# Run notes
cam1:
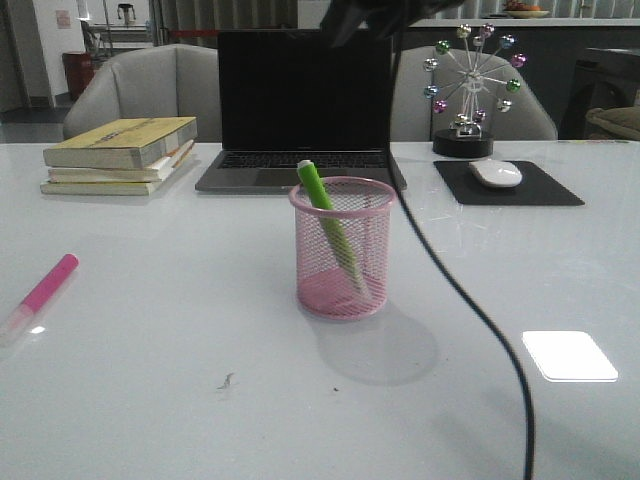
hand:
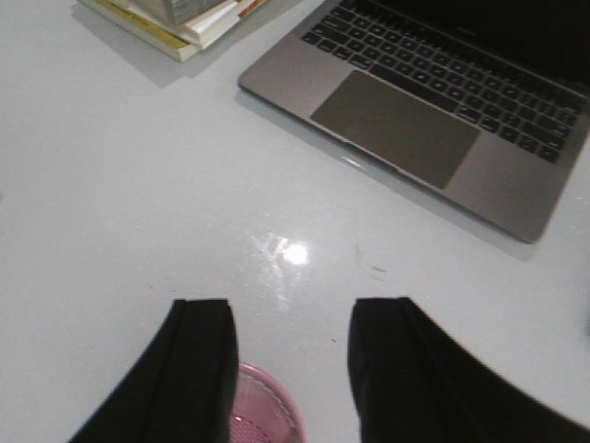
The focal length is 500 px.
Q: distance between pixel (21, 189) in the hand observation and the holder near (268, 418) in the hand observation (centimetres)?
26.4 cm

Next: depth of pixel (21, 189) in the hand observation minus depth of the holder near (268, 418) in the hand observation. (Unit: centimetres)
9.0 cm

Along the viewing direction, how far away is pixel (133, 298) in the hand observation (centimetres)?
36.2 cm

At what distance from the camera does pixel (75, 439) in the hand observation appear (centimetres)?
7.2 cm

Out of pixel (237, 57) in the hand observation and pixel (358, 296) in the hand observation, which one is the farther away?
Pixel (237, 57) in the hand observation

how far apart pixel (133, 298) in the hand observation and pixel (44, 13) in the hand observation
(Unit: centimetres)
34.2 cm

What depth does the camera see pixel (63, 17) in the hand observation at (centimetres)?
51.4 cm

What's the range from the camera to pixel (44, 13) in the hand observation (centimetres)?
51.4 cm

